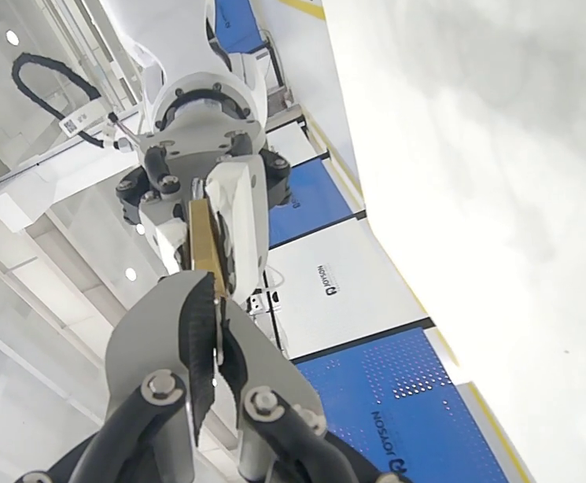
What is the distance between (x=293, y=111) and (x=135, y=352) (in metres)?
5.80

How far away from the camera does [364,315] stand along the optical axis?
2.81m

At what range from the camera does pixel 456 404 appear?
85.11 inches

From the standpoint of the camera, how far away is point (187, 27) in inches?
11.39

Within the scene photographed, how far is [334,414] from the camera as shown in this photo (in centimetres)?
226.3

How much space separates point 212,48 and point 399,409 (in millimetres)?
2314

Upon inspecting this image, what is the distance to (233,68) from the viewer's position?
319 mm

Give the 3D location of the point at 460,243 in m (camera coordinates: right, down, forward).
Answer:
(0.168, 0.004, 0.416)

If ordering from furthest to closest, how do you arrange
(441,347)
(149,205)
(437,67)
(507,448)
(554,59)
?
(441,347)
(507,448)
(437,67)
(554,59)
(149,205)

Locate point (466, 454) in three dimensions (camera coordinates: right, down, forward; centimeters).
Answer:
(90.6, 109.2, 193.6)

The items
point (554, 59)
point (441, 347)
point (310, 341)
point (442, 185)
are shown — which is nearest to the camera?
point (554, 59)

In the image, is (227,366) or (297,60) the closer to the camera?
(227,366)

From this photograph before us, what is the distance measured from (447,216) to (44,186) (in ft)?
11.47

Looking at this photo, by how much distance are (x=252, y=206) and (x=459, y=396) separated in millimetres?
2431

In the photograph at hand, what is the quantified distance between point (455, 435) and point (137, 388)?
7.789 feet

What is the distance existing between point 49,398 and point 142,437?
3.77m

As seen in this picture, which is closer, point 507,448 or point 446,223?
point 446,223

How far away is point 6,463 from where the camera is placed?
89.01 inches

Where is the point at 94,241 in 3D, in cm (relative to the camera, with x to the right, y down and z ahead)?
(-224.3, -2.8, 403.7)

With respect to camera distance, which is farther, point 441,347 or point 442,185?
point 441,347

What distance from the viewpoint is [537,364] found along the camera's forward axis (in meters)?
0.33

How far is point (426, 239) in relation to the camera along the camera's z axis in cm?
50.9

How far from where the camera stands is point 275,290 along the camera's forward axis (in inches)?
126.93
